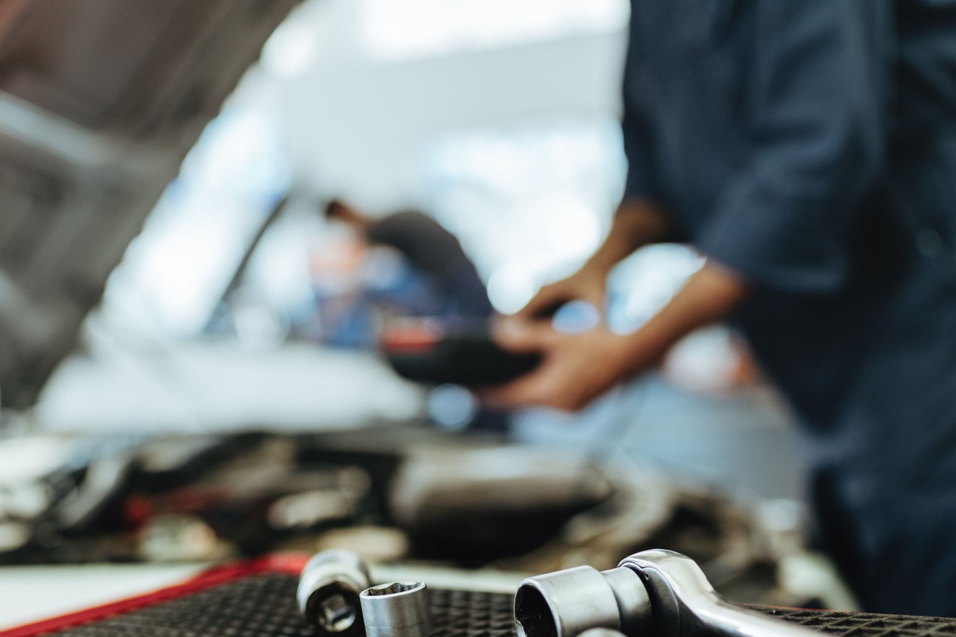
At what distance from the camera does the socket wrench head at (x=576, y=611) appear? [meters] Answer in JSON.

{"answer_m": 0.342}

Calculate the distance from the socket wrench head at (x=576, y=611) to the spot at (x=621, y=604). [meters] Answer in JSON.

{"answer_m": 0.018}

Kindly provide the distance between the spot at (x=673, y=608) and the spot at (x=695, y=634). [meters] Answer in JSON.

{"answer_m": 0.010}

